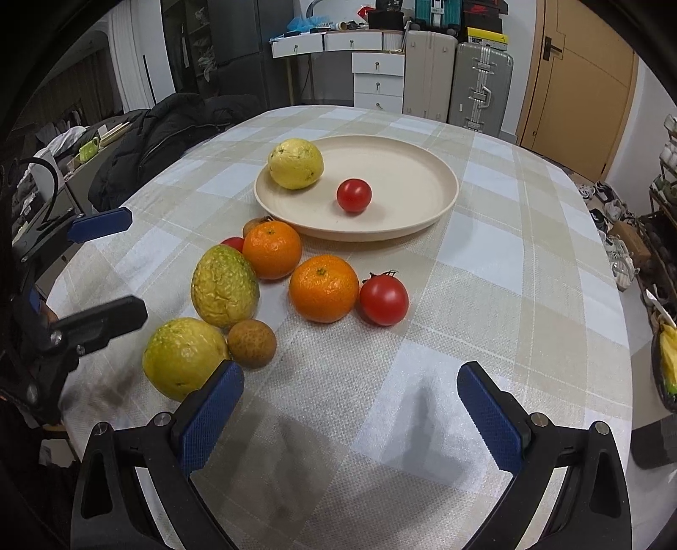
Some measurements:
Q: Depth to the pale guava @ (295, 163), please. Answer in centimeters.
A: About 23.3 cm.
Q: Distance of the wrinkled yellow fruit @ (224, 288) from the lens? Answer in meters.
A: About 0.140 m.
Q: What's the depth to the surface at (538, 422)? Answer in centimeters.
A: About 6.0 cm.
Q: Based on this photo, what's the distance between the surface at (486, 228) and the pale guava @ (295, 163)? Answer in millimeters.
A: About 204 mm.
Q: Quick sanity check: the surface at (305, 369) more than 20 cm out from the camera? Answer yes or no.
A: No.
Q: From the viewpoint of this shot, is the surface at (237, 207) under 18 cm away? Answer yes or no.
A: No.
